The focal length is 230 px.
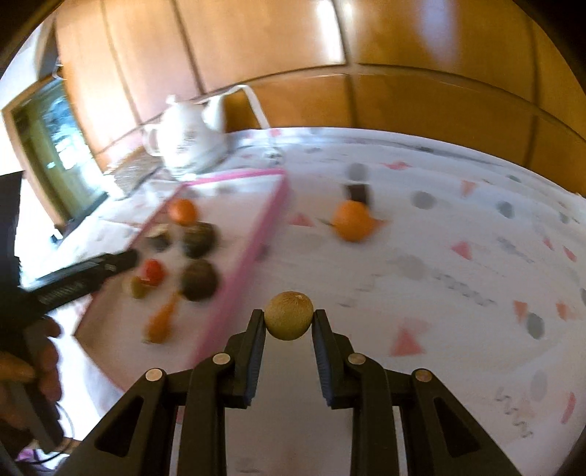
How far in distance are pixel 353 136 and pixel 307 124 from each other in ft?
0.36

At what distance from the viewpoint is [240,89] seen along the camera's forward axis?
410 millimetres

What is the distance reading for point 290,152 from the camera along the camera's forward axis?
404mm

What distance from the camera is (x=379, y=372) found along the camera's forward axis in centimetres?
6.7

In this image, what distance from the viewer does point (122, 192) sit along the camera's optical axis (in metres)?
0.50

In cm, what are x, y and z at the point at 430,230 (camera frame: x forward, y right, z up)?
(21.1, 15.6, 2.8)

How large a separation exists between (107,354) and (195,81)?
2.058 feet

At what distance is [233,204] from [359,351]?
0.805 feet

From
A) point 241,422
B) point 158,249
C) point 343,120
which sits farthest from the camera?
point 343,120

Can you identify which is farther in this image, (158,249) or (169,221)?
(169,221)

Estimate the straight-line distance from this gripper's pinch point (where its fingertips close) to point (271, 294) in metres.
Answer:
0.07

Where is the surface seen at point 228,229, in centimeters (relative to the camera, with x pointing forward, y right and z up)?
(26.6, -7.2, 3.2)

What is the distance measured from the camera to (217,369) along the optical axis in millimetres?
70

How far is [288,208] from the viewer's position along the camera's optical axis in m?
0.27

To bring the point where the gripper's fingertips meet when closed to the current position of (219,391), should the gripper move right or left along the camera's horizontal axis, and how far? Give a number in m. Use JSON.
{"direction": "left", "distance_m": 0.024}

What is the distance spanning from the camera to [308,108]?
0.40m

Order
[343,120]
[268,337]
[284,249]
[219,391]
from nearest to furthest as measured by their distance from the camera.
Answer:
[219,391] < [268,337] < [284,249] < [343,120]

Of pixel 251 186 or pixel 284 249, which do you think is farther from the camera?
pixel 251 186

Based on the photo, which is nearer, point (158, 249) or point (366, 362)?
point (366, 362)

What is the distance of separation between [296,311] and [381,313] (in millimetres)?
89

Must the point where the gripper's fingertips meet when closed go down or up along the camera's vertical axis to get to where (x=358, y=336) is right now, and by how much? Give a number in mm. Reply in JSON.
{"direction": "down", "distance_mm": 24}

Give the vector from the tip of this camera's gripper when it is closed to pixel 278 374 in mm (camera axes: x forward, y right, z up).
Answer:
(15, -8, -48)

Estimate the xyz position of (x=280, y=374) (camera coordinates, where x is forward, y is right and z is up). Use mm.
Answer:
(144, -5, -84)

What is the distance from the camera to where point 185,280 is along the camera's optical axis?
0.19 meters

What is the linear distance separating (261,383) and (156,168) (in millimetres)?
701

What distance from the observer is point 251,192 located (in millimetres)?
313

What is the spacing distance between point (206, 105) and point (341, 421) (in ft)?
2.12
